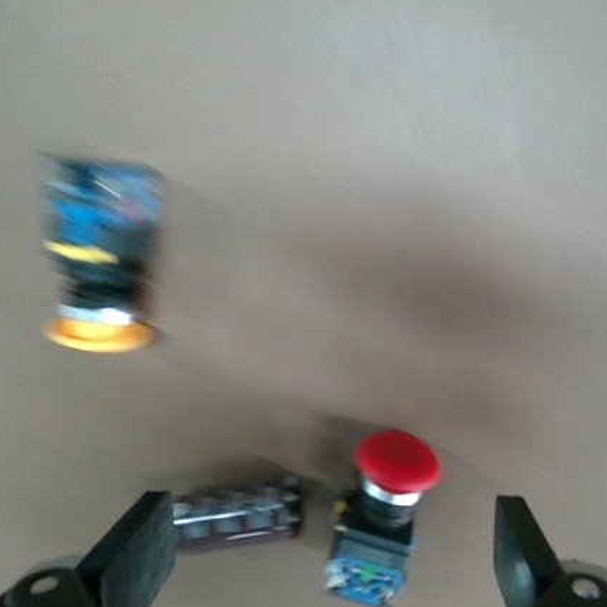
The along-axis distance from the fingertips to the red-capped button at (385,513) works out to 8 centimetres.
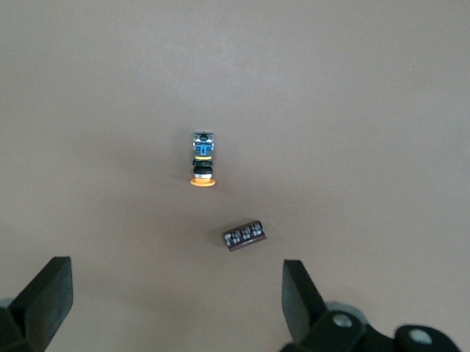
The along-axis distance from the fingertips to the yellow-capped button at (202,162) works out to 37 centimetres.
